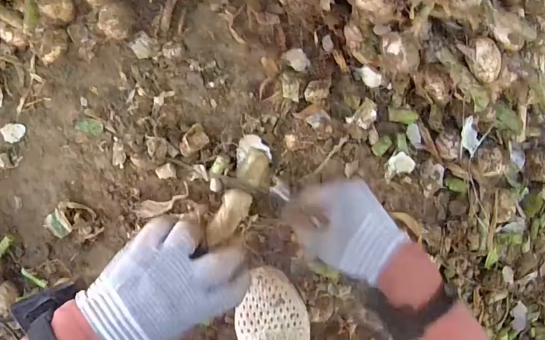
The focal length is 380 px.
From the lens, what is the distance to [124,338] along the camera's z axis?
24.6cm

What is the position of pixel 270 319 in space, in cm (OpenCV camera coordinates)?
(0.3, 17.7, 43.6)

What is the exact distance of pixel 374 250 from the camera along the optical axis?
0.324 meters

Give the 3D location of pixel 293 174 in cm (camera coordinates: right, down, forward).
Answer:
(2.5, 0.6, 46.0)

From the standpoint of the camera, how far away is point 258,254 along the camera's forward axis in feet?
1.548

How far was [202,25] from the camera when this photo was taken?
44.3 cm

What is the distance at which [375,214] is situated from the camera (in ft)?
1.125

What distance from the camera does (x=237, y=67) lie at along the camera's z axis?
0.455m

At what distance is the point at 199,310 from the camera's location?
10.26 inches

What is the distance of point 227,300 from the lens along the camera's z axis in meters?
0.270

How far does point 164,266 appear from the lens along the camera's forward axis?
0.257 meters

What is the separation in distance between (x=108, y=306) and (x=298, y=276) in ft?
0.864

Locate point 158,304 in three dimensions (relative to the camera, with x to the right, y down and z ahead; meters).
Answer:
(-0.079, 0.096, 0.251)
